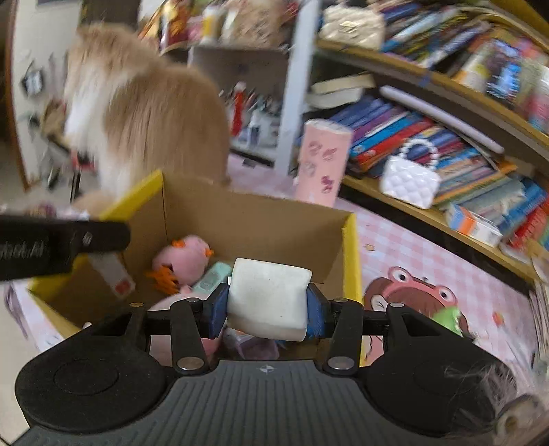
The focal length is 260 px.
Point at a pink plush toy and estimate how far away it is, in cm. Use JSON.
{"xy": [187, 256], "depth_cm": 28.6}
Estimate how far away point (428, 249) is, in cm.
45.0
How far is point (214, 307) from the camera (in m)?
0.102
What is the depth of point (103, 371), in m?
0.045
